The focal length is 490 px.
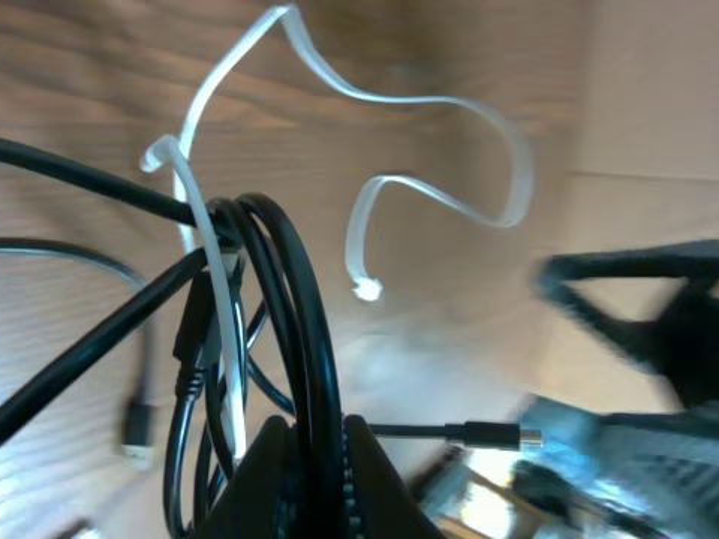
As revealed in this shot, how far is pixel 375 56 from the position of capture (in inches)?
13.45

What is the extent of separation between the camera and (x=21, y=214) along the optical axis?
188 millimetres

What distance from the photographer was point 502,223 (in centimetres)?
57.5

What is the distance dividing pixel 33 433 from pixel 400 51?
1.097ft

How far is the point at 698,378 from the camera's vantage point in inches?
8.69

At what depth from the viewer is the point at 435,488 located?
57.0 cm

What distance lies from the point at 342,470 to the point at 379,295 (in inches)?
12.87

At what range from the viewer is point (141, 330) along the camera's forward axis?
0.795 ft

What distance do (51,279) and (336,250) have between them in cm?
19.1

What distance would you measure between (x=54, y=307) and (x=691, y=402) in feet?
0.922

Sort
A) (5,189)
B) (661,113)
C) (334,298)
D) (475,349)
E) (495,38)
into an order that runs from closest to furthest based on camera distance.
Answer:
(5,189)
(334,298)
(495,38)
(475,349)
(661,113)

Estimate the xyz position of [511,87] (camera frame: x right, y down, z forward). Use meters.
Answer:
(0.156, -0.189, 0.520)

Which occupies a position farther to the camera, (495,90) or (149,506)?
(495,90)

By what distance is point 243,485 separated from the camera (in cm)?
6.4

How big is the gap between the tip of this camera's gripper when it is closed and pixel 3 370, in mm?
174

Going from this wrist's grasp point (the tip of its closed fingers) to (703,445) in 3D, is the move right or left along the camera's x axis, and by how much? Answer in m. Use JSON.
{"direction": "right", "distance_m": 0.098}

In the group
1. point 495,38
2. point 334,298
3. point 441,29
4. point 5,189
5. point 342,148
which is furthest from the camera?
point 495,38

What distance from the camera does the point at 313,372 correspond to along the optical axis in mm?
80

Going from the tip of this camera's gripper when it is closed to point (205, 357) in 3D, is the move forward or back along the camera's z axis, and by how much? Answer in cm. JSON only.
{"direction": "forward", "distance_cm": 3.7}

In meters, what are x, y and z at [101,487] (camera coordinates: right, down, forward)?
(-0.134, 0.113, 0.240)

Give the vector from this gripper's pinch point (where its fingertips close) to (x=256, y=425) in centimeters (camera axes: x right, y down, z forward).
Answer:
(-6.0, 7.1, 22.6)

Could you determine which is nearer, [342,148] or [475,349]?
[342,148]

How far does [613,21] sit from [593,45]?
0.083 m

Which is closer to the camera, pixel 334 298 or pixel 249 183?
pixel 249 183

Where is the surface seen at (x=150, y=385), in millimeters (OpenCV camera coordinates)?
(-113, 63, 252)

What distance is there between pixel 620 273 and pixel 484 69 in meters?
0.317

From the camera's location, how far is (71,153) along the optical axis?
0.652 feet
